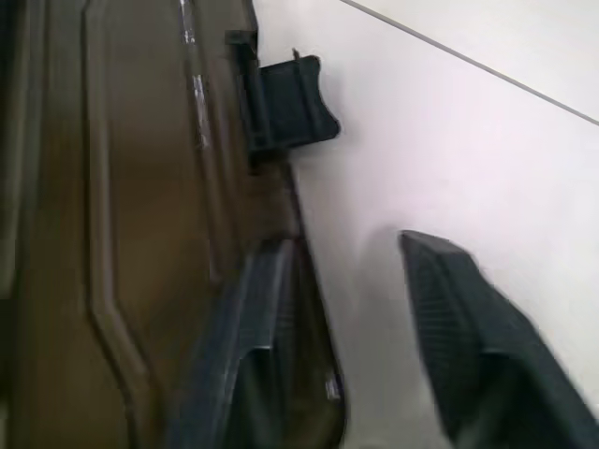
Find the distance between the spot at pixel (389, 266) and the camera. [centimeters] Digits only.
10.7
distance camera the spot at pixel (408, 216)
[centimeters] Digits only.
11.4
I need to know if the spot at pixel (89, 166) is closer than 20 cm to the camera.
Yes.
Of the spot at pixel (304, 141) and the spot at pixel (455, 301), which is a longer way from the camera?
spot at pixel (304, 141)
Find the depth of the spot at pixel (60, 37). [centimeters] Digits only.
11.1
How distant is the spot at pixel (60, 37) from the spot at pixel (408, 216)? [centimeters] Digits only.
12.0
